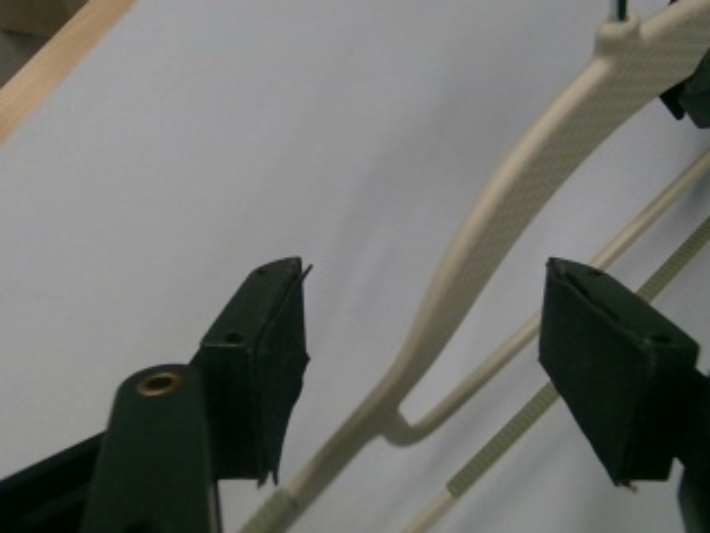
Is pixel (169, 209) at a shallower depth than pixel (418, 480)?
no
If you measured from the camera, would pixel (531, 443) or pixel (214, 107) be closer?
pixel (531, 443)
Determine whether pixel (245, 307) is located at a distance greater than 20cm from the camera.
no
